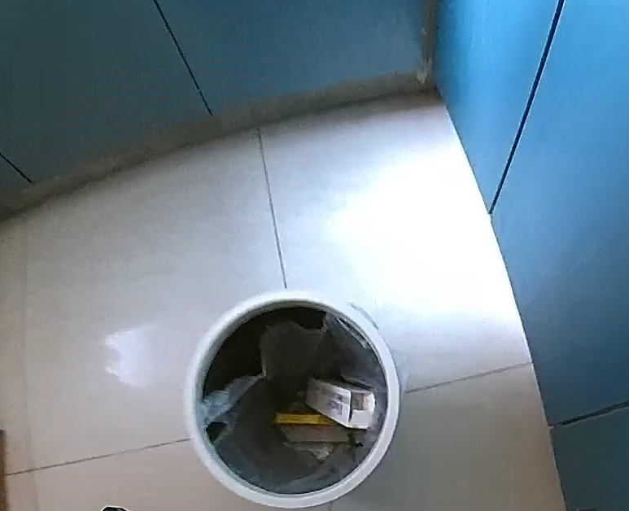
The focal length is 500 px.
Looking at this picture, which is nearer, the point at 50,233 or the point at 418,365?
the point at 418,365

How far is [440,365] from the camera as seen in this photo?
2.493 ft

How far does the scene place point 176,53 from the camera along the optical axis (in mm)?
770

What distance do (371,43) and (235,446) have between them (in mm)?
680

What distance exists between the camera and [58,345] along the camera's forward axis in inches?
35.20

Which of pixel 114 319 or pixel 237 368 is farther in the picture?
pixel 114 319

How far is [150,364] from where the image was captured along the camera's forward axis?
84.4 centimetres

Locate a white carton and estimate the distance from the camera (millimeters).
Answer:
[342, 403], 603 millimeters

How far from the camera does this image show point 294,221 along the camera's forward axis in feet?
2.962

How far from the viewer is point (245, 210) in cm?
93.1

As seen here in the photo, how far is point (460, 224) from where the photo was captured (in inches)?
33.42

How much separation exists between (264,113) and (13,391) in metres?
0.740

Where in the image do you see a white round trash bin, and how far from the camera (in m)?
[200, 403], 0.556 m

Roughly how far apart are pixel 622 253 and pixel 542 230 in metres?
0.181

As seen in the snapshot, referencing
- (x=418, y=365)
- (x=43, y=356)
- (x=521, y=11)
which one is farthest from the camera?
(x=43, y=356)

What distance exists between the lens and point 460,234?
842mm

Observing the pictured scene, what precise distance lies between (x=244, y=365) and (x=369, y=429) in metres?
0.176

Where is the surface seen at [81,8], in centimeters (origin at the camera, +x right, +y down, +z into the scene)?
(-33.9, -38.2, 63.2)

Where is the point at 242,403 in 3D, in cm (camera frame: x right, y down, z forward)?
(-9.0, 18.1, 60.6)
